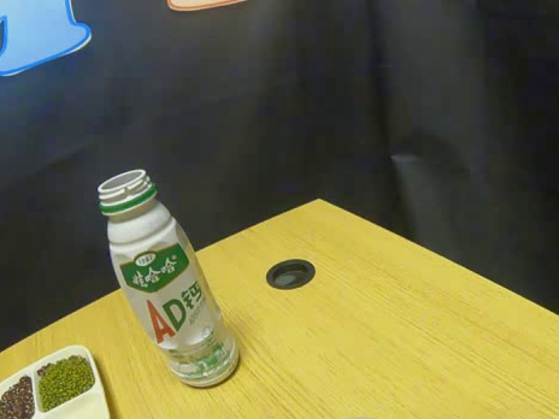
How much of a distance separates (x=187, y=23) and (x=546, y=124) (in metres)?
0.61

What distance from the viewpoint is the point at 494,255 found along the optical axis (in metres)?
0.67

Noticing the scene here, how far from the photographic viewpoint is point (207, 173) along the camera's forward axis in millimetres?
661

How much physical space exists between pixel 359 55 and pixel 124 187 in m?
0.66

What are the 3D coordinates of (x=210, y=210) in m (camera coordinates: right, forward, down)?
(-0.119, 0.674, -0.002)

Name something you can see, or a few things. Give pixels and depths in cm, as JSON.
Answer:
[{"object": "open milk-drink bottle", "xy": [169, 285], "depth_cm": 24.7}]

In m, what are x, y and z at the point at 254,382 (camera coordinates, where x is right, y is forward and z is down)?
(-0.025, 0.289, 0.156)

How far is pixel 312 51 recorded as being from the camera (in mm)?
704

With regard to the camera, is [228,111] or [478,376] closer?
[478,376]

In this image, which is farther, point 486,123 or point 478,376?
point 486,123

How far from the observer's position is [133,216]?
9.23 inches

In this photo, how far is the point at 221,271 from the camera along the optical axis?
46.9cm

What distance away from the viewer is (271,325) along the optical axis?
0.35 meters

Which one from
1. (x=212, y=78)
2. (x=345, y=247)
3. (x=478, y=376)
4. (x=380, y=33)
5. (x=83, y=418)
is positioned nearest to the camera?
(x=478, y=376)

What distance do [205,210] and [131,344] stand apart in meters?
0.34

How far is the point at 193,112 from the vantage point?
0.63 meters

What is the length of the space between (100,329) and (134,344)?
68 mm

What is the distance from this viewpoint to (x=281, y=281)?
0.42 metres
